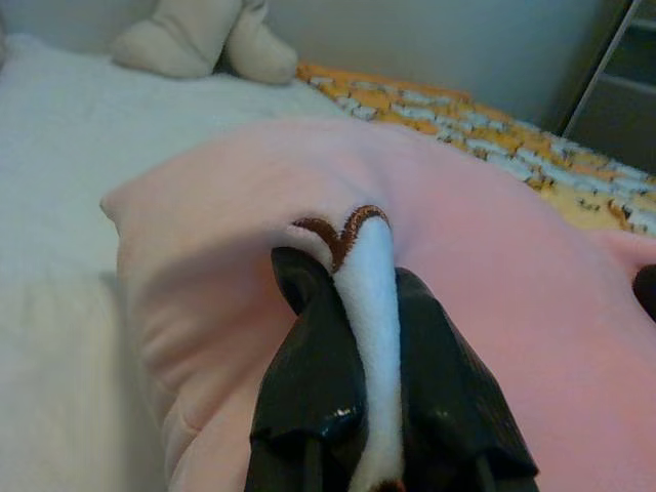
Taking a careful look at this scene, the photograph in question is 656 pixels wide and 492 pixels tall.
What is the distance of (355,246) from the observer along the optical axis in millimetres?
75

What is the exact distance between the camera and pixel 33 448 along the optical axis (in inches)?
10.89

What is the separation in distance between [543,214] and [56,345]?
14.26 inches

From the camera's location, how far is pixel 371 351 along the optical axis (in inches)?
2.50

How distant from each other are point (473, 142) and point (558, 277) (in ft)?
3.409

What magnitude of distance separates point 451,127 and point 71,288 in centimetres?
105.7

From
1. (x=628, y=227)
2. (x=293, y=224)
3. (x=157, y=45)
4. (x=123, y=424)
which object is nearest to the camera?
(x=293, y=224)

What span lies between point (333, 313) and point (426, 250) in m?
0.075

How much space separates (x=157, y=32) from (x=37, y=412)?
102.9 centimetres

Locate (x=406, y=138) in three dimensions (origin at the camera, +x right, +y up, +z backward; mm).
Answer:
(34, 49, -189)

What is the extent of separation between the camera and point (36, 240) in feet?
1.458

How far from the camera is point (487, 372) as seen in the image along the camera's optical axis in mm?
65

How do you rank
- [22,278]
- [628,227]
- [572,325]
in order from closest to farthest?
[572,325]
[22,278]
[628,227]

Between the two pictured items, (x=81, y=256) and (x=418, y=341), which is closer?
(x=418, y=341)

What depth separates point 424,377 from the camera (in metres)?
0.060

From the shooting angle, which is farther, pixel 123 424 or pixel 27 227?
pixel 27 227

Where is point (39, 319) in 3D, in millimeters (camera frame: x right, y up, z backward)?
(-246, -60, -358)

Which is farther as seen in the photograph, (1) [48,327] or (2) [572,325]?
(1) [48,327]

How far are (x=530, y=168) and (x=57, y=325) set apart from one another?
100.2cm

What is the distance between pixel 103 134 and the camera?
71.2 centimetres

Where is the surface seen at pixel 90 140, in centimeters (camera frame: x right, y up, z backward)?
(-38.7, 17.5, -68.3)

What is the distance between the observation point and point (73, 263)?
425 millimetres

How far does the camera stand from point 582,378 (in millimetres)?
117
